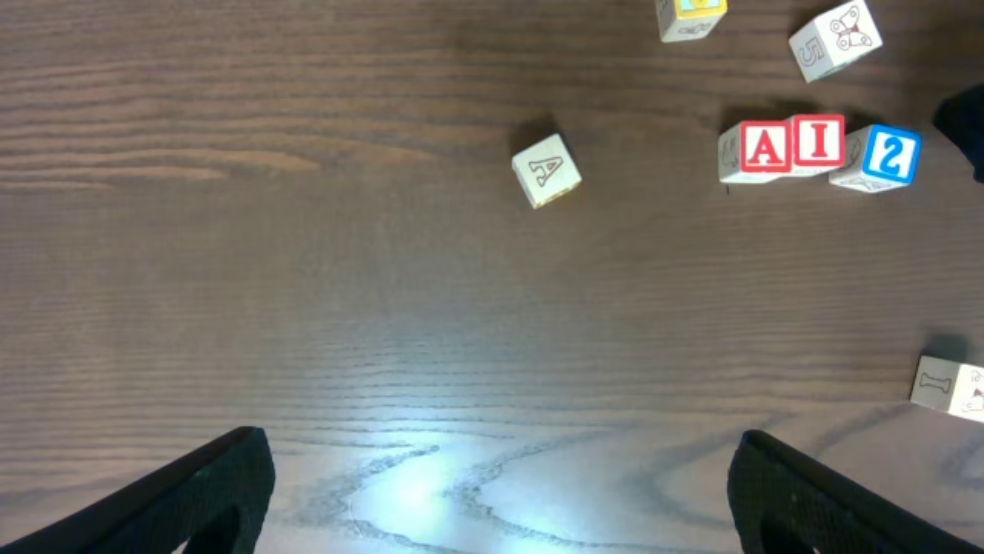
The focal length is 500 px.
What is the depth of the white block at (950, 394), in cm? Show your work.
Real size ≈ 2.8 cm
Opposite edges: (946, 411), (958, 364)
Size in pixels = √((958 − 946)² + (411 − 364)²) = 49 px
Depth = focal length × real size / size in pixels = 500 × 2.8 / 49 = 28.6 cm
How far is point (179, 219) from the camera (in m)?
0.318
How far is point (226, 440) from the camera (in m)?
0.085
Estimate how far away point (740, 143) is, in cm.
28.4
